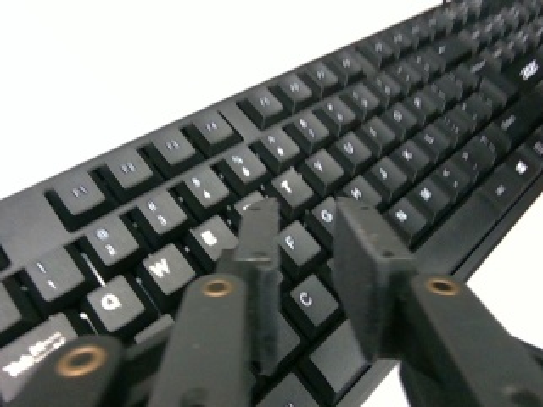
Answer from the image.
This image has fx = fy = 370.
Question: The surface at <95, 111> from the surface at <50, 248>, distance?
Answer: Approx. 0.080 meters

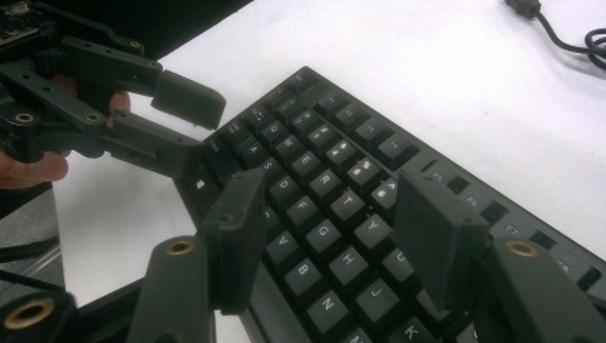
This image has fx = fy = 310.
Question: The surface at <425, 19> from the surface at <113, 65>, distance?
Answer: Approx. 0.238 meters

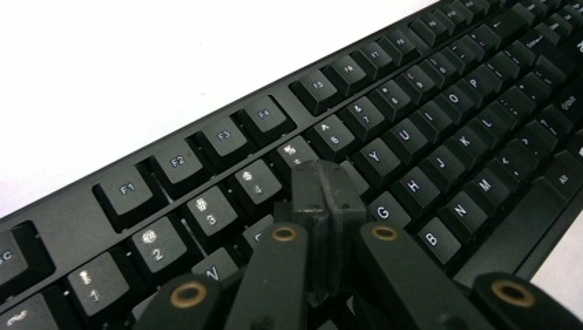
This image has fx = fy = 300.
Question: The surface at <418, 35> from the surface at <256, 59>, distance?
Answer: Approx. 0.090 meters

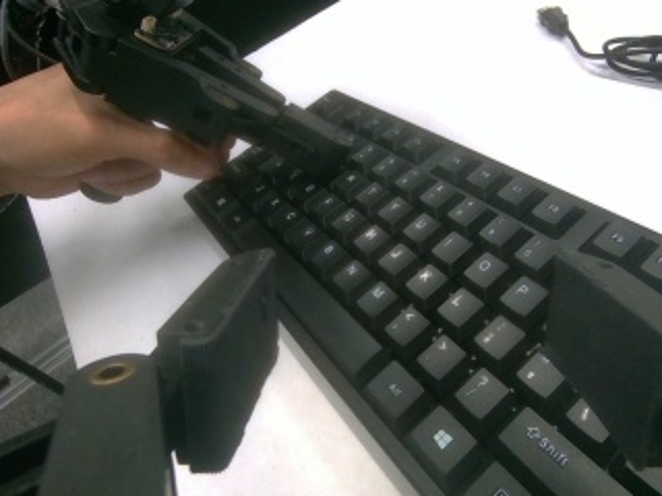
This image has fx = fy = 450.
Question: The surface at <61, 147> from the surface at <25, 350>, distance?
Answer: Approx. 1.302 meters

